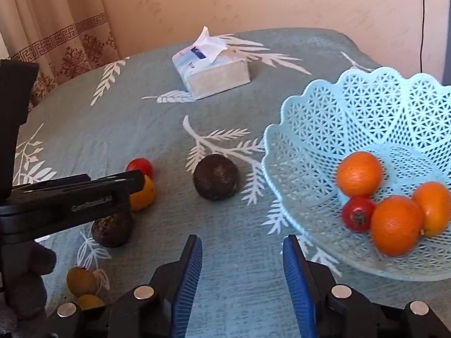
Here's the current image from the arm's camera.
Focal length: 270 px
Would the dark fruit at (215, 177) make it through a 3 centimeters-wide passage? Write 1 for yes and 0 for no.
0
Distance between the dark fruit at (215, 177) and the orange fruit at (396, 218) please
roughly 14.4 centimeters
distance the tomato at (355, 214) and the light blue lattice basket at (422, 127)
roughly 13.6 centimeters
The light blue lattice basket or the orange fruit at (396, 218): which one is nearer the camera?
the orange fruit
